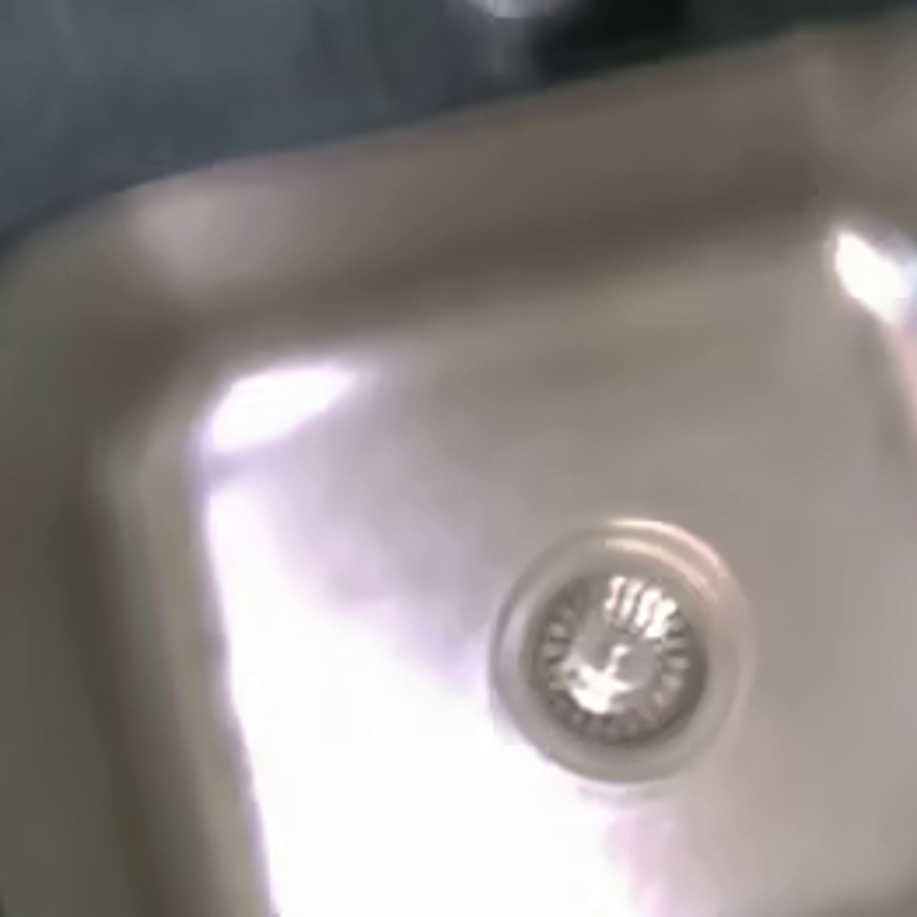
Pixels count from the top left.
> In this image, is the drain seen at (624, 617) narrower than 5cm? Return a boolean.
False
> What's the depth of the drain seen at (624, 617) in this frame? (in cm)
Roughly 50.4cm
